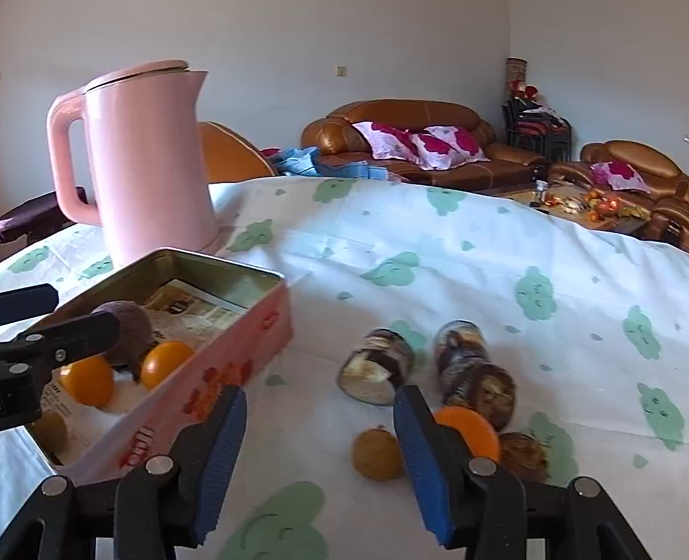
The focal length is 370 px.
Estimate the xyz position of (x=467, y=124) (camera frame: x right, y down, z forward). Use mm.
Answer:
(1180, -1483, 3180)

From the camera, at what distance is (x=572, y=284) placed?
0.322m

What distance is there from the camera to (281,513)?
0.153 metres

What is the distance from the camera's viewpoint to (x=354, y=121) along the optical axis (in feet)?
8.491

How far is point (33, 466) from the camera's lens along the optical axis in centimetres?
14.9

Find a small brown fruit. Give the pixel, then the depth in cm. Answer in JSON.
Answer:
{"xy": [377, 453], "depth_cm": 16.7}

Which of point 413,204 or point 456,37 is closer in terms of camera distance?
point 413,204

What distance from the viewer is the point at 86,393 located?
189 mm

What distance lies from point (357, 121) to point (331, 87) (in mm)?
400

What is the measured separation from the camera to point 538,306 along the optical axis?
1.028 ft

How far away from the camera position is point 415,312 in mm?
305

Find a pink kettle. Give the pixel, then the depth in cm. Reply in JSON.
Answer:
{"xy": [145, 166], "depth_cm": 32.4}

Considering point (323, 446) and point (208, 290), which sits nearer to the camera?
point (323, 446)

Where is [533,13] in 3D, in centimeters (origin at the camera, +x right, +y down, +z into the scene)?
(231.2, -318.5, 314.2)

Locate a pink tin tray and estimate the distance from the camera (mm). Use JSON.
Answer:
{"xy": [176, 399], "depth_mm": 174}

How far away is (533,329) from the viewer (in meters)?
0.285

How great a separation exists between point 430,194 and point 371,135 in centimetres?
221.9

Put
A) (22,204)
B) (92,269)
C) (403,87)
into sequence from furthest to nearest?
(403,87)
(22,204)
(92,269)

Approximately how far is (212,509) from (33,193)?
2.588 meters

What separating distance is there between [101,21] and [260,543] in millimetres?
2685
